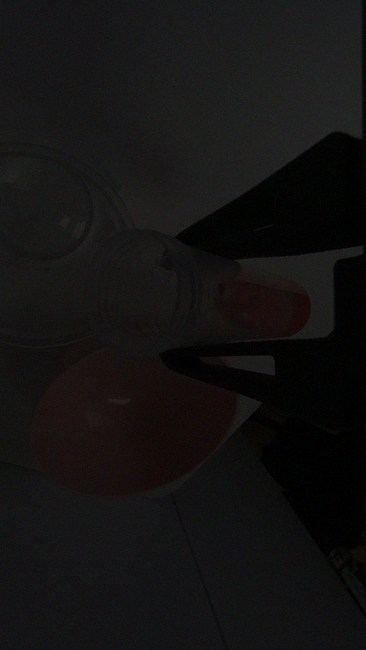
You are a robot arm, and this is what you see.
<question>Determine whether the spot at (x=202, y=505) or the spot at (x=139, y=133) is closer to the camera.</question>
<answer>spot at (x=139, y=133)</answer>
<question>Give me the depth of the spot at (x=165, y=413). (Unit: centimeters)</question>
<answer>30.4</answer>
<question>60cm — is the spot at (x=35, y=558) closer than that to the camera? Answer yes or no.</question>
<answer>Yes</answer>
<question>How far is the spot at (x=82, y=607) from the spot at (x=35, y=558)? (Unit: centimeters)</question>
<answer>5.0</answer>
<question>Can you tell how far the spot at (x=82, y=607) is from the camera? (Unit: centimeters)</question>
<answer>24.5</answer>
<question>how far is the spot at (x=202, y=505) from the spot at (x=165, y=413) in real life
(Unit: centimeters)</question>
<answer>23.2</answer>
